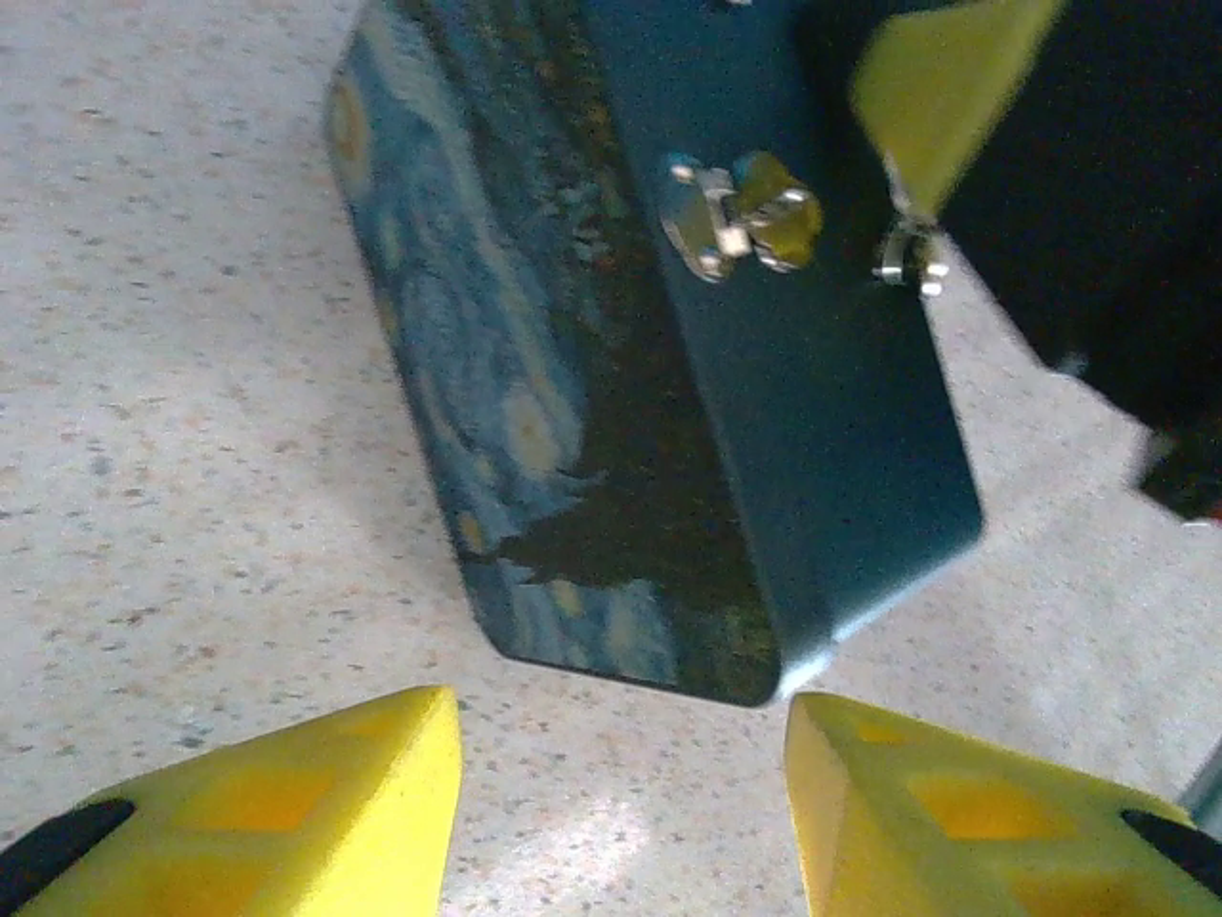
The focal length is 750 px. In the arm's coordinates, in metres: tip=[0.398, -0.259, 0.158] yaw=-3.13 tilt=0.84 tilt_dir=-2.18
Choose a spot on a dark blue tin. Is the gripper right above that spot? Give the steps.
Dark blue tin: at (802, 440)
Spot straight below the gripper: (352, 652)
Gap right in the picture ≈ 0.048 m
Gap up in the picture ≈ 0.044 m
Picture right, in the arm's axes = (cos(yaw), sin(yaw)) = (cos(-3.13), sin(-3.13)) = (-1.000, -0.012)
Picture up, in the arm's axes = (-sin(yaw), cos(yaw)) = (0.012, -1.000)
Move = gap right * picture right + gap up * picture up = 0.048 * (-1.000, -0.012) + 0.044 * (0.012, -1.000) = (-0.047, -0.045) m
Target = tip + move = (0.398, -0.259) + (-0.047, -0.045) = (0.351, -0.304) m
Length of the move = sqrt((-0.047)^2 + (-0.045)^2) = 0.065 m
Lined up (within 0.02 m)? 0.065 >= 0.02, so no
